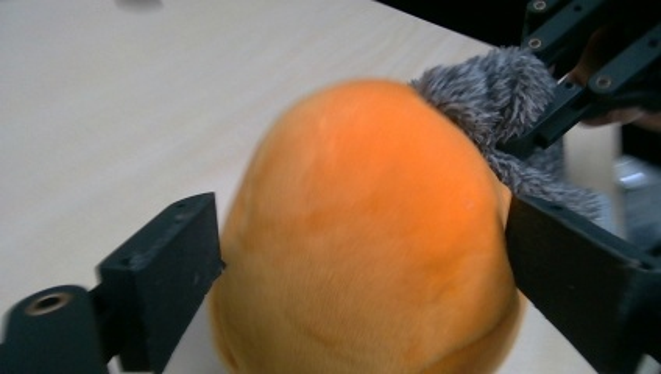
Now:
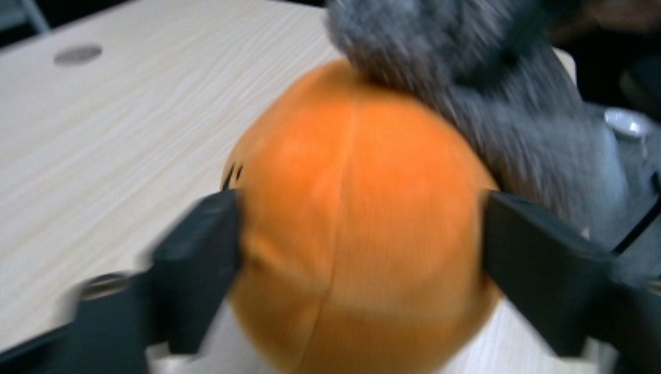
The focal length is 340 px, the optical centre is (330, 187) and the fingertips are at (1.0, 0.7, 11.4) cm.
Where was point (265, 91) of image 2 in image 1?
[324, 70]
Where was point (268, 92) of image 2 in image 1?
[327, 73]
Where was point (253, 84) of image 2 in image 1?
[312, 62]
